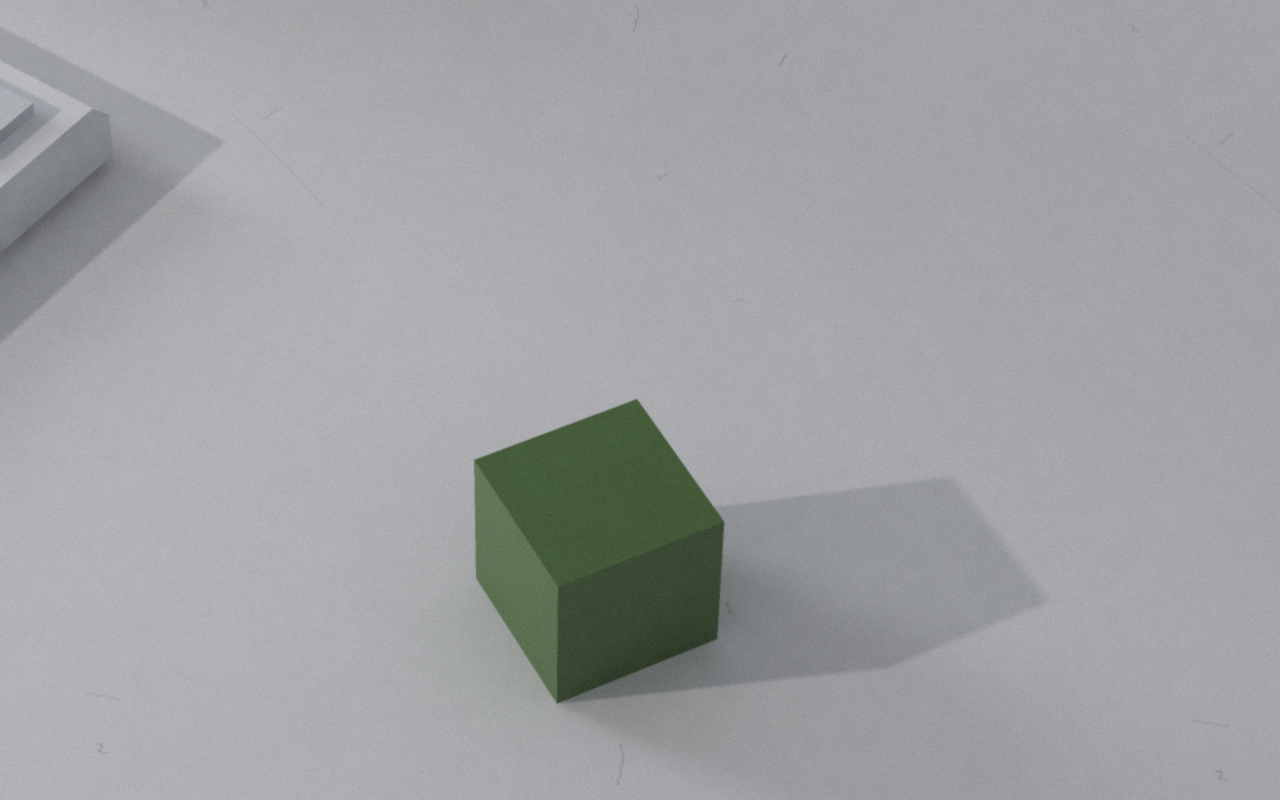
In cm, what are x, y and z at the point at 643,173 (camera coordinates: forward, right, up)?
(68.5, 0.1, 4.2)

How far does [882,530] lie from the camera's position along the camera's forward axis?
0.627 metres

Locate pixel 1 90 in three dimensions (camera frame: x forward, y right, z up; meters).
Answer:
(0.671, -0.117, 0.057)

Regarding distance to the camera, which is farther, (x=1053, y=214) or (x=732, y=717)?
(x=1053, y=214)

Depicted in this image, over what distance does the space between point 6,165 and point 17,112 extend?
0.037 feet

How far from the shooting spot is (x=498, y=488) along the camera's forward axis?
0.591m

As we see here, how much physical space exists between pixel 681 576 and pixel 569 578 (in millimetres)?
22

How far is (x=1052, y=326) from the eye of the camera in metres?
0.660

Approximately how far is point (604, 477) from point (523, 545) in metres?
0.018

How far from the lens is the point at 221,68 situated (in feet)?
2.302

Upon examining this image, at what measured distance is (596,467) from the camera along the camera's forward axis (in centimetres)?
59.5

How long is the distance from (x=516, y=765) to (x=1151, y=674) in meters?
0.107

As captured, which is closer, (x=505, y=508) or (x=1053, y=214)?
(x=505, y=508)

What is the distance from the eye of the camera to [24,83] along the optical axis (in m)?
0.677

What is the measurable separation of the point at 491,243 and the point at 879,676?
0.120 meters

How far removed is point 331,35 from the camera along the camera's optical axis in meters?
0.709

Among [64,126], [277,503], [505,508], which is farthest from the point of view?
[64,126]

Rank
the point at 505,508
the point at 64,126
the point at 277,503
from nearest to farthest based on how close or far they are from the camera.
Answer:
the point at 505,508 < the point at 277,503 < the point at 64,126

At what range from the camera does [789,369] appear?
65.2 cm

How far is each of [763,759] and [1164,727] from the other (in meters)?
0.066

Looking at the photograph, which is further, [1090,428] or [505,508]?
[1090,428]

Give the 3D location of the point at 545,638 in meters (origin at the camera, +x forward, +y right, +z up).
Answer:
(0.593, -0.015, -0.039)

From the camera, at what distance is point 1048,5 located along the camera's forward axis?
0.720 metres
